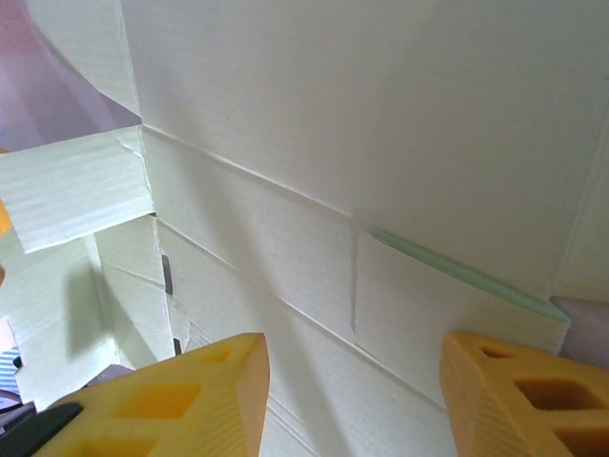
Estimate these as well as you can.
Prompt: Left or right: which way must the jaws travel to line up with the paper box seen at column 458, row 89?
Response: right

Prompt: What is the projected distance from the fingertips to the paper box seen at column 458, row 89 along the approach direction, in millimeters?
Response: approx. 6 mm

